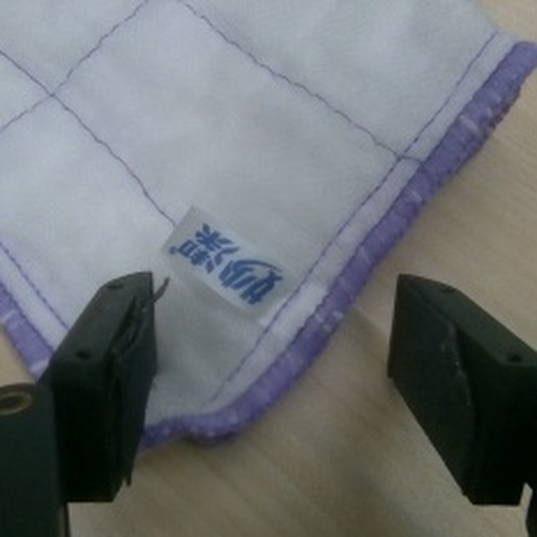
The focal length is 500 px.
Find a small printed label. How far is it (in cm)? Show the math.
Position in the image: (208, 250)
Edges: (178, 228), (278, 299)
Size in the image = sqrt((278 - 178)**2 + (299 - 228)**2) = 123 px
Physical size ~ 2.5 cm
Depth = focal length * physical size / size in the image = 500 * 2.5 / 123 = 10.2 cm
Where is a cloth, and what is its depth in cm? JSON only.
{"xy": [215, 144], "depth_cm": 11.7}
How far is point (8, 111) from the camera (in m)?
0.124
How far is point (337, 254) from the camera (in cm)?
10.8
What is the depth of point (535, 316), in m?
0.115
